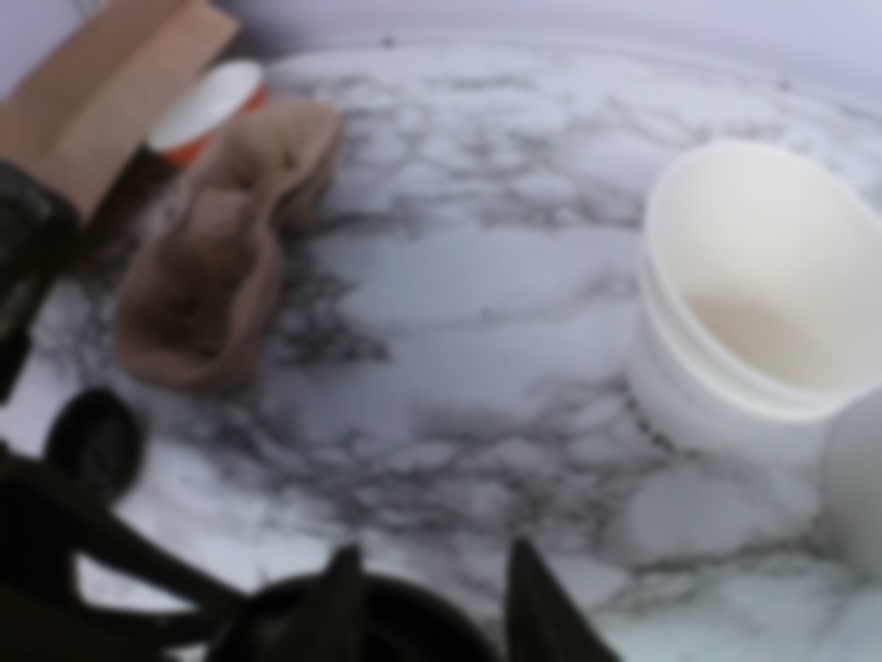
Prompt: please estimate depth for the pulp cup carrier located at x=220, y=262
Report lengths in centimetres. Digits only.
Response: 26.9

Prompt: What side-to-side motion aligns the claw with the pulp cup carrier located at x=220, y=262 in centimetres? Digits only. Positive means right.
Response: -12.7

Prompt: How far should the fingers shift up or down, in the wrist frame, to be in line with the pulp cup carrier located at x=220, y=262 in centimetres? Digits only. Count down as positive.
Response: -0.5

